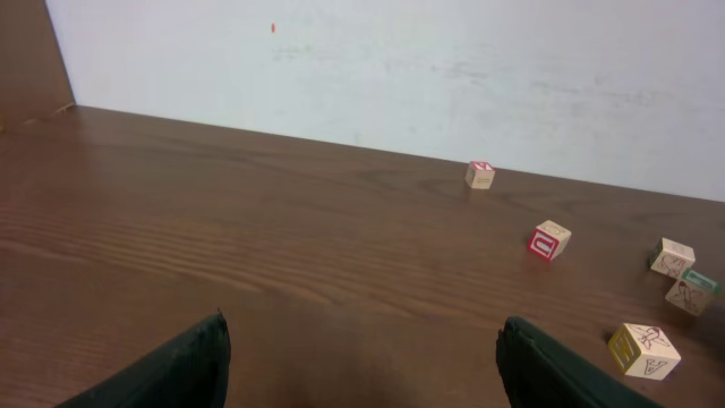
<question>Give me the depth of the yellow block. Report lengths in cm. No need to be exact.</question>
<answer>28 cm</answer>
<question>In the gripper frame, where vertically is the yellow block compared with the gripper's line of pointing? Report lengths in cm. No need to be exact.</question>
<answer>15 cm down</answer>
<question>Which direction and how far sideways to align the fingertips with the yellow block? Report lengths in cm. No need to be exact.</question>
<answer>21 cm to the right</answer>
